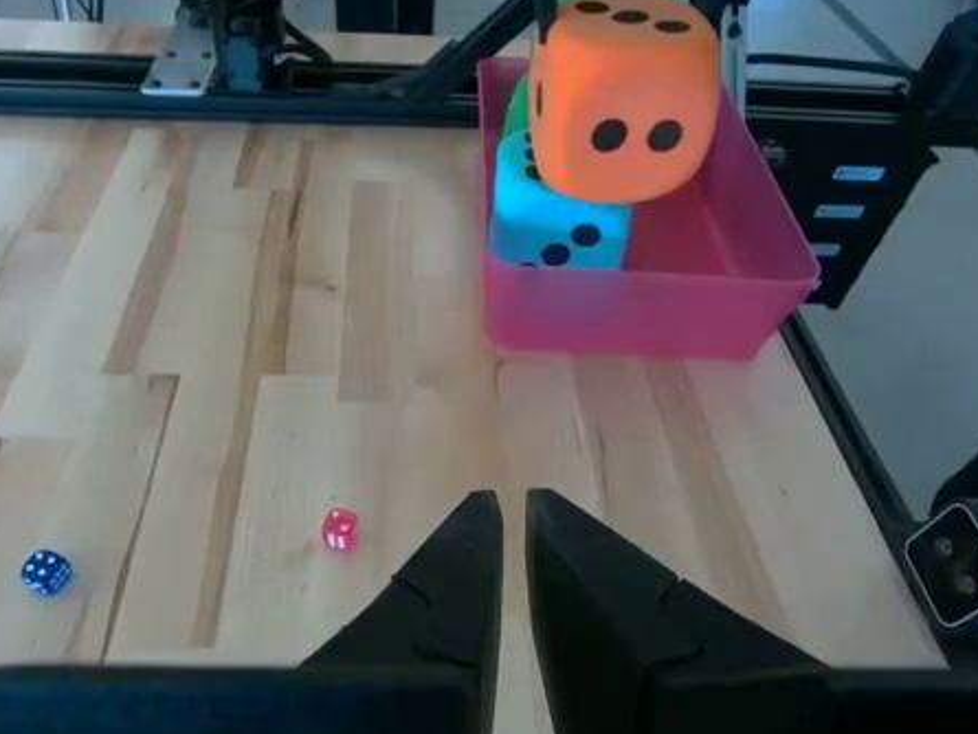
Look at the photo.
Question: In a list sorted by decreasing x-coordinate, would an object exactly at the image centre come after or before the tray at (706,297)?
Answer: after

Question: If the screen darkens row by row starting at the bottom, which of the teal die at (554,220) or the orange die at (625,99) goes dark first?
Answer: the teal die

